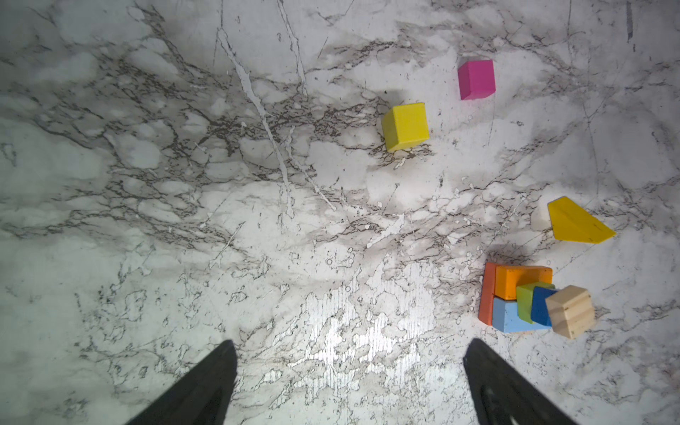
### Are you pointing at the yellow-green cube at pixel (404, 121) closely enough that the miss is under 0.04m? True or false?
false

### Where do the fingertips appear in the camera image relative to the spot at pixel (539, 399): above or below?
above

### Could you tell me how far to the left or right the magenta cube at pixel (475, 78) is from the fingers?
0.127m right

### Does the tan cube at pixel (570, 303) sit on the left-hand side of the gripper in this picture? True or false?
false

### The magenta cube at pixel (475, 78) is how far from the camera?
0.234m

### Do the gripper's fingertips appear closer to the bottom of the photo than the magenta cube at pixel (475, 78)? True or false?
true

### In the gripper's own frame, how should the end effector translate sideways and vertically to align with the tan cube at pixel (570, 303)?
0.180m right and 0.055m down

